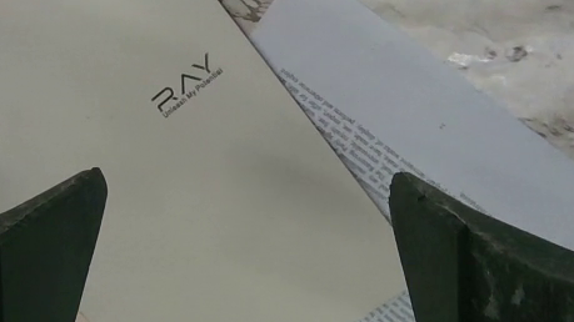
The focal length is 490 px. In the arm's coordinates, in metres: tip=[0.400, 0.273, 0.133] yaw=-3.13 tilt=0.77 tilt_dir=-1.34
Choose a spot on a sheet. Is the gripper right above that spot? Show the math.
Sheet: pixel (53, 45)
Spot straight below the gripper: (298, 130)
Error right in the picture ≈ -0.140 m
Error up in the picture ≈ 0.048 m
Picture right, in the arm's axes = (cos(yaw), sin(yaw)) = (cos(-3.13), sin(-3.13)) = (-1.000, -0.012)
Picture up, in the arm's axes = (-sin(yaw), cos(yaw)) = (0.012, -1.000)
Move = error right · picture right + error up · picture up = -0.140 · (-1.000, -0.012) + 0.048 · (0.012, -1.000) = (0.141, -0.046) m
Goal = tip + move = (0.400, 0.273) + (0.141, -0.046) = (0.541, 0.227) m
Length of the move = √(0.141² + (-0.046)²) = 0.148 m
Lined up (within 0.02 m)? 0.148 ≥ 0.02, so no
